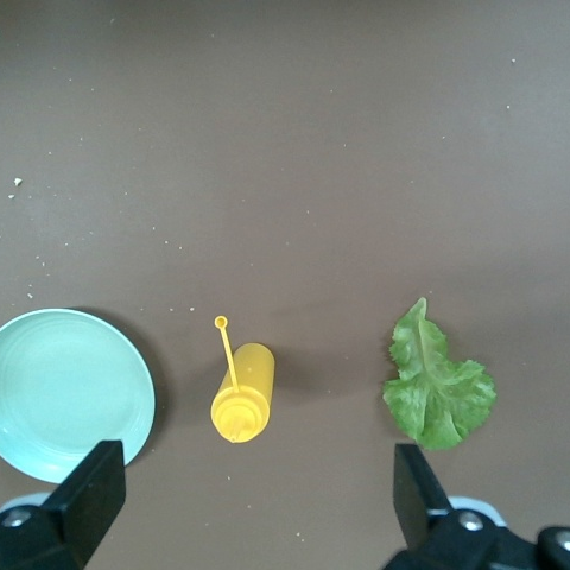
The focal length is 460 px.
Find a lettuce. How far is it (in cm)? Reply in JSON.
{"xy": [432, 385], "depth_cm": 49.9}
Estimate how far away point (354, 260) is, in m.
0.49
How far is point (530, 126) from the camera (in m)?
0.47
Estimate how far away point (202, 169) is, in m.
0.48
